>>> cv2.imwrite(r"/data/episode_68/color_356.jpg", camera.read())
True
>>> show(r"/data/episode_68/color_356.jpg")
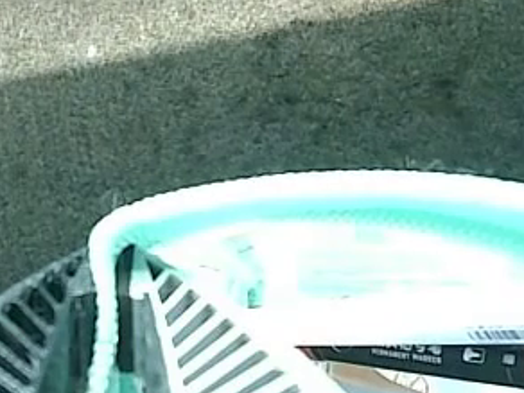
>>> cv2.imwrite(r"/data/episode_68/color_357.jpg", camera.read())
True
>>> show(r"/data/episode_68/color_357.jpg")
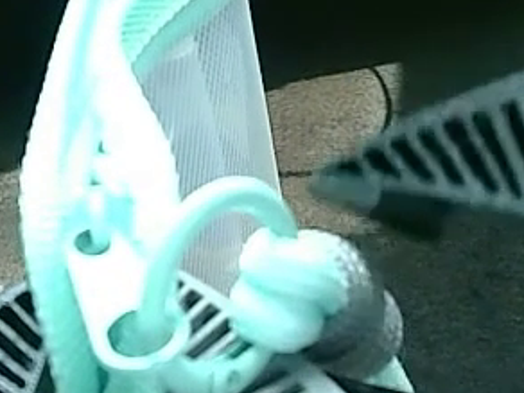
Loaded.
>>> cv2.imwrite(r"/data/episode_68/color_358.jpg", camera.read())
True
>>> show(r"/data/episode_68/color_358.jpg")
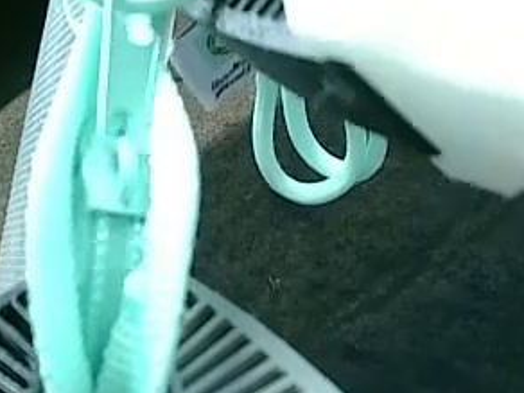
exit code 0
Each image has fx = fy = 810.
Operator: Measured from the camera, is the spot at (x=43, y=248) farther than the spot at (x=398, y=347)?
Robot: No.
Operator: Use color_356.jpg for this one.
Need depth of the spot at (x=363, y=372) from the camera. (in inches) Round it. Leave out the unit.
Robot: 6
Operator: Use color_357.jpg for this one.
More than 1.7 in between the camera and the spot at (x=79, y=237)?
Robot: Yes.
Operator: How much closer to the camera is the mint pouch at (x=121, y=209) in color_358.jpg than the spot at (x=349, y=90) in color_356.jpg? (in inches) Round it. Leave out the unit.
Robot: 6
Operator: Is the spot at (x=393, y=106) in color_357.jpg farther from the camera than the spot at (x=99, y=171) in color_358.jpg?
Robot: Yes.
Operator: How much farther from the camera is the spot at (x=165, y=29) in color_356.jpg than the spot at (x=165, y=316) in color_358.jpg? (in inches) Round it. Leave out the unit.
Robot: 6
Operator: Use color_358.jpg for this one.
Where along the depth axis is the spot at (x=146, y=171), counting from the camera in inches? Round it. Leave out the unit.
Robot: 4
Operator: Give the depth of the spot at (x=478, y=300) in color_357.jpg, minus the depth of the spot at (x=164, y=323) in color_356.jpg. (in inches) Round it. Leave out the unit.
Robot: 9
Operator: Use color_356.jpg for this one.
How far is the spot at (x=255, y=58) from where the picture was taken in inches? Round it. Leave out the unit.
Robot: 10
